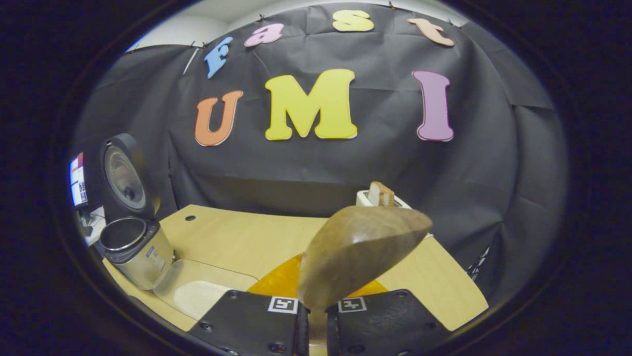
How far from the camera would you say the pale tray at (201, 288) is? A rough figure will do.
9 in.
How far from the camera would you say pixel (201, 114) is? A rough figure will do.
30 in.
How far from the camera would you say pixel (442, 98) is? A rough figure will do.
17 in.
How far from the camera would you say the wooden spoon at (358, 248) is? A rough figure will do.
2 in.
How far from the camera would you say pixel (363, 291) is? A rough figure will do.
3 in.
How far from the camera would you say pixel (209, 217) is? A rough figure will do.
26 in.
